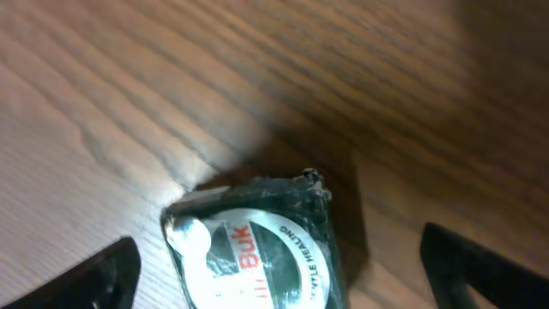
Checking: how far is the point at x=418, y=142 from my camera right now (cm)? Leave out the unit. 11
What is the true 3D distance from the point at x=34, y=47 to the point at x=440, y=161 (cm)? Leave out the unit. 19
Next: depth of the point at x=75, y=226 minus depth of the point at x=270, y=136. Measure in cm. Leave out the unit. 2
Looking at this photo, what's the depth of the point at x=373, y=33 (cm)? Leave out the unit. 11
What's the z-distance of the point at x=147, y=44 from the camera (cm)? Leave out the unit. 13
